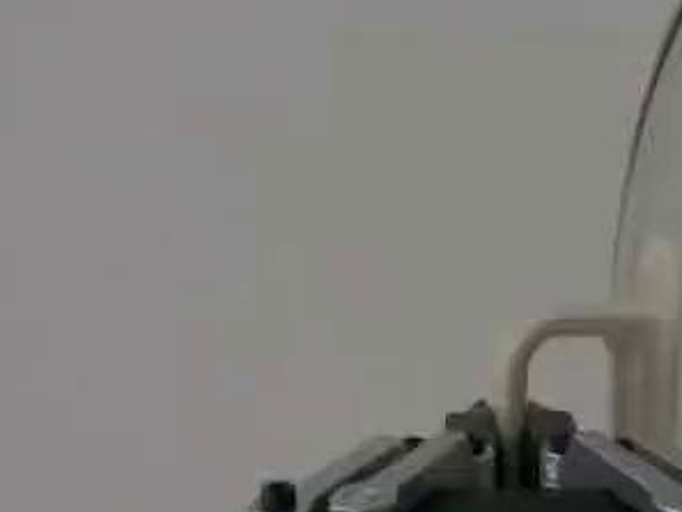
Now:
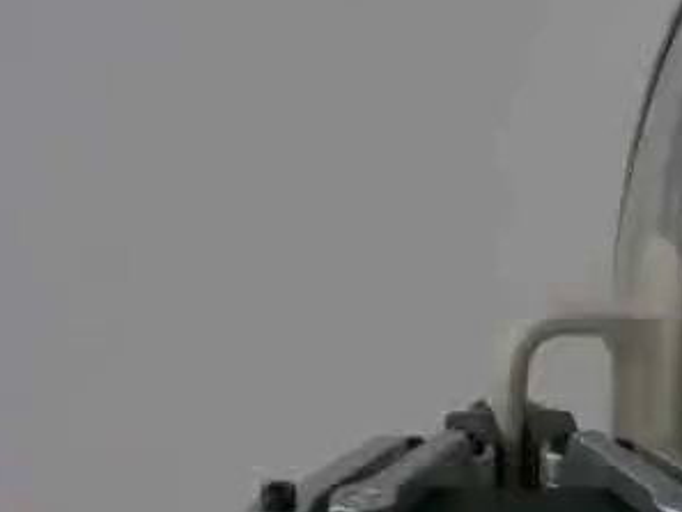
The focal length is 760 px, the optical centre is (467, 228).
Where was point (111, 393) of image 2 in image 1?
[200, 47]
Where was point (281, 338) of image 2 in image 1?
[370, 8]
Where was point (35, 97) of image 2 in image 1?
out of view
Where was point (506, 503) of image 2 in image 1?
on the gripper
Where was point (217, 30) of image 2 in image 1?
out of view
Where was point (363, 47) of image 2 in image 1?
out of view
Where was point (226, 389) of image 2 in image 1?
[312, 54]
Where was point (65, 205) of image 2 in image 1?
out of view
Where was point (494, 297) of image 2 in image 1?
out of view
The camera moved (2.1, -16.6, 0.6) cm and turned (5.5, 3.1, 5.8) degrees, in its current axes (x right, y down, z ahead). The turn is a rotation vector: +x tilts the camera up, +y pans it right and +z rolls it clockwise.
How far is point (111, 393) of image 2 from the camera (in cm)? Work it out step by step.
Same point in image 1: (200, 47)
Lens distortion: small
Without the rotation = (200, 47) rotated by (-5.5, -3.1, -5.8) degrees = (144, 149)
Disparity in y = 149 - 393 = -244 px
Pixels from centre = 149 - 228 = -79 px
Depth = (focal length * move down - pixels from centre * move ahead) / disparity = (760 * (-16.6) - (-79) * 0.6) / (-244) = (-12616 - (-47.4)) / (-244) = -12568.6 / (-244) = 51.5 cm
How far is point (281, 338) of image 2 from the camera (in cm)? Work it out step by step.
Same point in image 1: (370, 8)
Lens distortion: small
Without the rotation = (370, 8) rotated by (-5.5, -3.1, -5.8) degrees = (313, 96)
Disparity in y = 96 - 338 = -242 px
Pixels from centre = 96 - 228 = -132 px
Depth = (focal length * move down - pixels from centre * move ahead) / disparity = (760 * (-16.6) - (-132) * 0.6) / (-242) = (-12616 - (-79.2)) / (-242) = -12536.8 / (-242) = 51.8 cm
